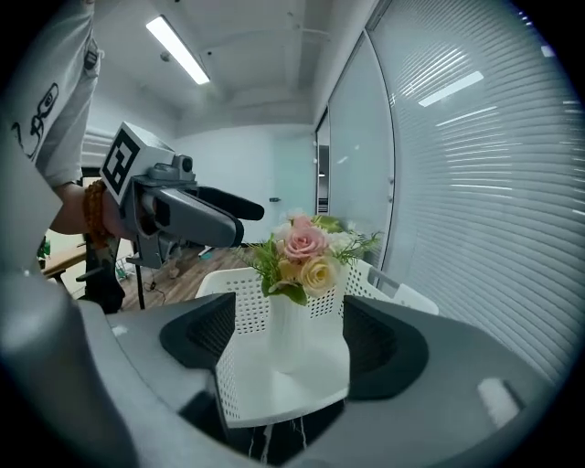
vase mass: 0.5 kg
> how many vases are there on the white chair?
There is one vase on the chair.
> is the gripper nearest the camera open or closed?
It's open.
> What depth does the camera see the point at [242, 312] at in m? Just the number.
0.31
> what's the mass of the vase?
0.5 kg
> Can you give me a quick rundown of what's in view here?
A white vase of pink and yellow flowers stands on a white perforated chair, between the dark fingers of a gripper. To the left, someone wearing an orange-brown bracelet holds another gripper device with a black-and-white square marker on it. Behind are a white wall, a wood-look floor and a glass partition with blinds.
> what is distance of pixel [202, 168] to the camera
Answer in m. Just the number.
2.51
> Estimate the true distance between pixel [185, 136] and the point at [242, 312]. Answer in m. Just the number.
3.84
